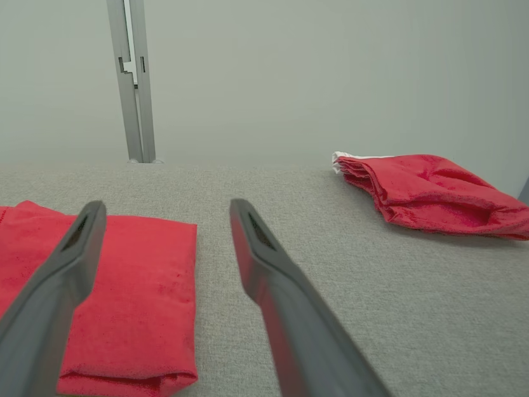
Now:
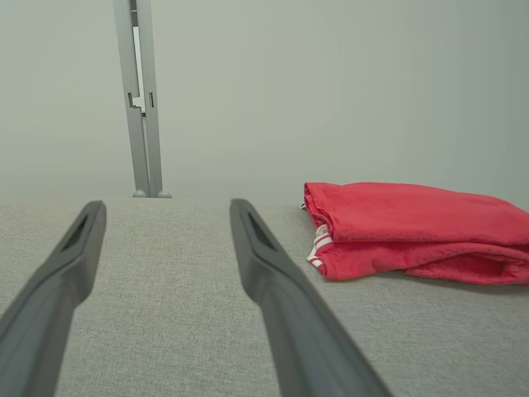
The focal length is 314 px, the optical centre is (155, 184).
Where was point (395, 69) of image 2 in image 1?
[392, 31]
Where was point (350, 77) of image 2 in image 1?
[346, 40]
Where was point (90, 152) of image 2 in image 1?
[82, 120]
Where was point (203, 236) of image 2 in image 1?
[191, 196]
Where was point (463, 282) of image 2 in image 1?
[447, 237]
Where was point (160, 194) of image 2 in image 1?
[153, 162]
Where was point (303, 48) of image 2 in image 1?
[299, 9]
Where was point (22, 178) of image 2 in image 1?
[14, 148]
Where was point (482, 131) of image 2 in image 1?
[479, 95]
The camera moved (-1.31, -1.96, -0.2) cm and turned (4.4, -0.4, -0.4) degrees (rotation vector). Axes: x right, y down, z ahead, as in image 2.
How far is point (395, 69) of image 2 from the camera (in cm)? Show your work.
In image 1: (392, 31)
Lens distortion: too large to triangulate
Depth by eye ≈ 64.8 cm
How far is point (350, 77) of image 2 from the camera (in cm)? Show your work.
In image 1: (346, 40)
Lens distortion: small
With the camera's turn undone = (346, 40) rotated by (-4.4, 0.4, 0.4) degrees = (344, 69)
Parallax in y = 69 − 77 = -8 px, too small to triangulate
Depth by eye ≈ 67.2 cm
